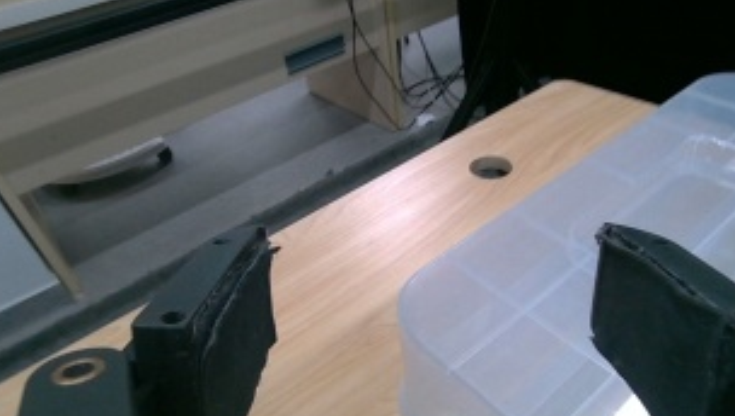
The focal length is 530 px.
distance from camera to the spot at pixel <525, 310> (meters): 0.21
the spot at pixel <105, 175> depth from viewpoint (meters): 1.80
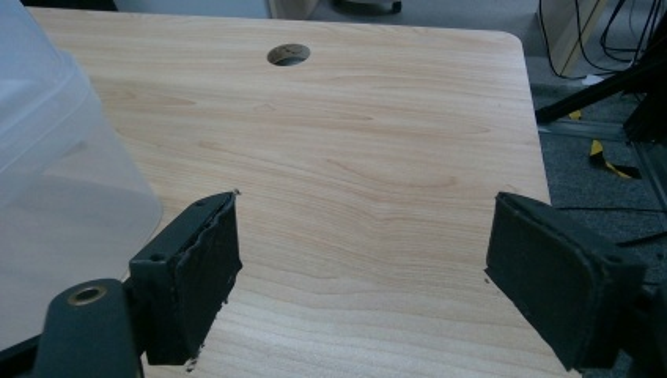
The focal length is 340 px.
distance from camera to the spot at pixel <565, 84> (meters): 1.27
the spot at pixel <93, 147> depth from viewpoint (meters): 0.18
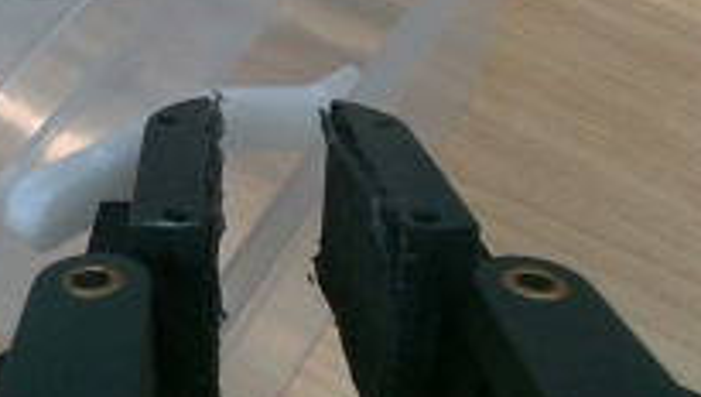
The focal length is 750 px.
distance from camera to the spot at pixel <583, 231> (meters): 0.22
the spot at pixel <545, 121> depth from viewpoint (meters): 0.23
